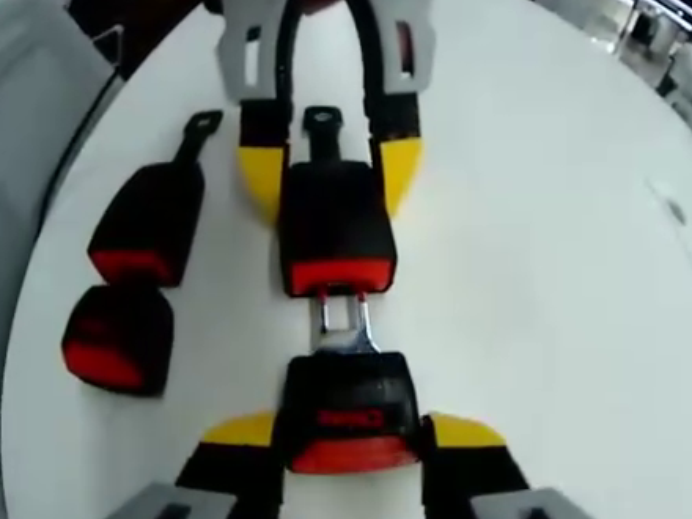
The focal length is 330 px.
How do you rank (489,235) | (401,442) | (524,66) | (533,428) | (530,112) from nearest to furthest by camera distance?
(401,442), (533,428), (489,235), (530,112), (524,66)

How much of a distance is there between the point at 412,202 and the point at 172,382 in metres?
0.162

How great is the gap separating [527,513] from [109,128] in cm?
36.2

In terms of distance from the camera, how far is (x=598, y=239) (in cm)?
19.2

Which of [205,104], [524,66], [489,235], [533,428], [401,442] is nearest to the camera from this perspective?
[401,442]

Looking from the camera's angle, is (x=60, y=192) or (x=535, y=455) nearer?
(x=535, y=455)

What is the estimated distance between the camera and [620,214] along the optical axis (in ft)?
0.694

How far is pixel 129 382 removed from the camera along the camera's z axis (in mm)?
108

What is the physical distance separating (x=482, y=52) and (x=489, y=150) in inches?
9.92

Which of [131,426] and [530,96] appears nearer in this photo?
[131,426]

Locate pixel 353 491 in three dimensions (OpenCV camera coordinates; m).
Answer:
(0.003, 0.093, 0.110)

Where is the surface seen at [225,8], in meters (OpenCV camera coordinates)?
(-0.050, -0.106, 0.103)

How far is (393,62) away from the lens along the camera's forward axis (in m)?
0.127

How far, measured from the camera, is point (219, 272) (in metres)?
0.160

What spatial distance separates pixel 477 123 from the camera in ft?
0.823

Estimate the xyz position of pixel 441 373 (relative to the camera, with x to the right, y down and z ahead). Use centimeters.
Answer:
(4.3, 5.1, 13.9)

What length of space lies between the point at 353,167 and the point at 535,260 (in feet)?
0.395

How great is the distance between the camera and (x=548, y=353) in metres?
0.146

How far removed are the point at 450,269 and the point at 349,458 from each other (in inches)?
4.27

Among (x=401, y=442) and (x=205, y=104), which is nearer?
(x=401, y=442)

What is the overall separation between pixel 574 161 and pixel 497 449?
277 millimetres

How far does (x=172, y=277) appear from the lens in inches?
5.61

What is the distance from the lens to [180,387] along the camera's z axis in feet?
0.417
